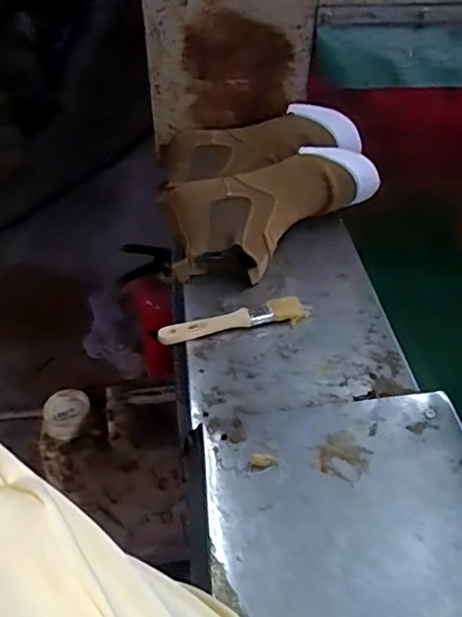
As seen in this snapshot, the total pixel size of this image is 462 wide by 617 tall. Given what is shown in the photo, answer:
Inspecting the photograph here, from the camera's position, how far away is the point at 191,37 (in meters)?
0.802

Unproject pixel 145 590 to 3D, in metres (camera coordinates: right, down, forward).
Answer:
(-0.027, 0.087, 0.169)

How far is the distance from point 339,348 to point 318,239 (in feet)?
0.711

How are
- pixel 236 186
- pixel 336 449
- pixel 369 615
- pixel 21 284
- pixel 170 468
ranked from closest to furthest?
pixel 369 615 < pixel 336 449 < pixel 236 186 < pixel 170 468 < pixel 21 284

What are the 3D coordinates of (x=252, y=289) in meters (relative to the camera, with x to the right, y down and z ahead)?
(0.027, -0.023, 0.681)

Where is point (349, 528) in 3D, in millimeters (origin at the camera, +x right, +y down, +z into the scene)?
(92, 171, 426)

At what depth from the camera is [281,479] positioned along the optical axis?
46.6cm

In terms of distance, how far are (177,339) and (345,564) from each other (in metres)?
0.289

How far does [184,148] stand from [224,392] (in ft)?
1.467

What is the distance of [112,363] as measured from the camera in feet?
5.347

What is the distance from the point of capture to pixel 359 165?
762mm

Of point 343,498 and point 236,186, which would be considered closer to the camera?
point 343,498

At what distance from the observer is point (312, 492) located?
0.453 meters

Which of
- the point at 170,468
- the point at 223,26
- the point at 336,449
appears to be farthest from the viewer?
the point at 170,468

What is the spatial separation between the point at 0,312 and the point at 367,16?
1.287 m

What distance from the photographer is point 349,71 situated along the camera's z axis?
0.845 meters

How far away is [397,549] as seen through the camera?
0.411 meters

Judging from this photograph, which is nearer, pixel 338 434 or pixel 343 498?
pixel 343 498

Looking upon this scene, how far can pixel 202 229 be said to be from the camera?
699 millimetres

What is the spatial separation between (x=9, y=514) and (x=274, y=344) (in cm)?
48.8

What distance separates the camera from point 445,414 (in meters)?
0.498

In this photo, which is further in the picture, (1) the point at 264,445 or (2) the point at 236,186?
(2) the point at 236,186

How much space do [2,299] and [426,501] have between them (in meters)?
1.490
